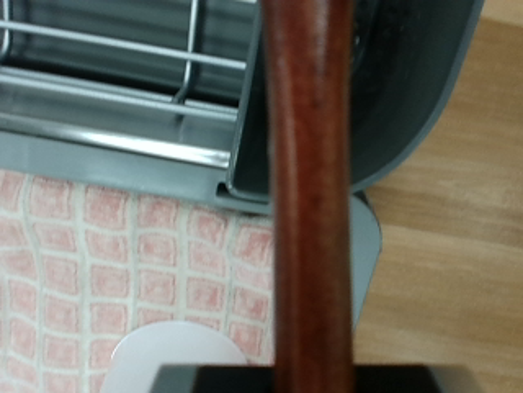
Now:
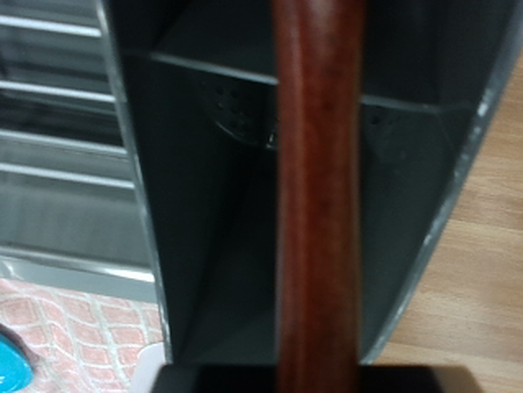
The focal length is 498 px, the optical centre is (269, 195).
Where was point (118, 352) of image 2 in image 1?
[90, 348]
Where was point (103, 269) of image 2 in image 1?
[141, 143]
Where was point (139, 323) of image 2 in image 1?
[128, 294]
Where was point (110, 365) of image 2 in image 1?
[75, 372]
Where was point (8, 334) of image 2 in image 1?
out of view
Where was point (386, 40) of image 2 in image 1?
out of view
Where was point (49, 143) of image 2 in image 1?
[73, 80]
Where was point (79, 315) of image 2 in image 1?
[60, 283]
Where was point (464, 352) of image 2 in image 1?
out of view
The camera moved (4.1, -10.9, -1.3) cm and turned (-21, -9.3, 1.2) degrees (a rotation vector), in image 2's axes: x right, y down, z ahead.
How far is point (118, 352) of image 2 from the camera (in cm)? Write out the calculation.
In image 1: (90, 348)
Lens distortion: small
With the camera's turn undone = (90, 348) rotated by (21, 9.3, -1.2) degrees = (184, 161)
Shift in y = 161 - 352 = -191 px
Pixels from centre = 161 - 195 = -34 px
Depth = (focal length · move down - pixels from centre · move ahead) / shift = (498 · (-10.9) - (-34) · (-1.3)) / (-191) = (-5428.2 - 44.2) / (-191) = -5472.4 / (-191) = 28.7 cm
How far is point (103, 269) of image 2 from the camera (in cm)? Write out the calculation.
In image 1: (141, 143)
Lens distortion: small
With the camera's turn undone = (141, 143) rotated by (21, 9.3, -1.2) degrees = (213, -52)
Shift in y = -52 - 269 = -321 px
Pixels from centre = -52 - 195 = -247 px
Depth = (focal length · move down - pixels from centre · move ahead) / shift = (498 · (-10.9) - (-247) · (-1.3)) / (-321) = (-5428.2 - 321.1) / (-321) = -5749.3 / (-321) = 17.9 cm
